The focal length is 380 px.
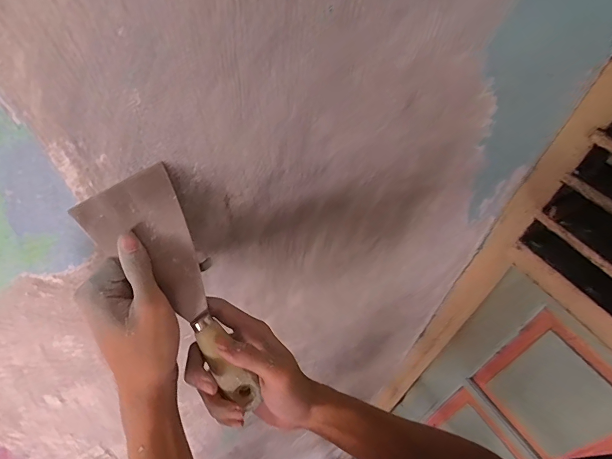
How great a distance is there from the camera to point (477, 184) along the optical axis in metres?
0.633

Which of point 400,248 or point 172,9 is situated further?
point 400,248

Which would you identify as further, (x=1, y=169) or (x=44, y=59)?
(x=1, y=169)

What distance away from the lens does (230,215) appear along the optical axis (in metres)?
0.358

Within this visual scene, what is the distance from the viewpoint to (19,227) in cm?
25.3

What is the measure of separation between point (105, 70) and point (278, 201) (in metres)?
0.196

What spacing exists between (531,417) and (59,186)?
1158 mm

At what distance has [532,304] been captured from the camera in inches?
34.64

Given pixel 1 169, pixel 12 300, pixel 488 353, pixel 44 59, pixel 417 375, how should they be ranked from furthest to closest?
pixel 417 375 > pixel 488 353 > pixel 12 300 > pixel 1 169 > pixel 44 59

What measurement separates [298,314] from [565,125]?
50.4 cm

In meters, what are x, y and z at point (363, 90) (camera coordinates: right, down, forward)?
(0.049, -0.121, 0.334)

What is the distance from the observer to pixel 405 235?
59.3cm

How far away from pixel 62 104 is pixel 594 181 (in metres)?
0.711

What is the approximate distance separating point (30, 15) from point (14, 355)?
0.294 meters

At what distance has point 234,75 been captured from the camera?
264 mm

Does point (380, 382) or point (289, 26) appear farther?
point (380, 382)

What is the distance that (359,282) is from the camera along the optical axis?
2.043ft

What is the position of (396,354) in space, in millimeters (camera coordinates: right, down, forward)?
(276, 382, 1187)

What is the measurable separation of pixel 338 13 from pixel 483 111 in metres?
0.280

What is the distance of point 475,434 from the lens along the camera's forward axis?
3.912 ft

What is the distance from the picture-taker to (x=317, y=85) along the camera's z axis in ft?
1.008

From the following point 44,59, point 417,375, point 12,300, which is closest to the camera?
point 44,59

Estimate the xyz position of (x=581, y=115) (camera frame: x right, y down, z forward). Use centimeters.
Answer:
(41.0, -17.1, 59.1)
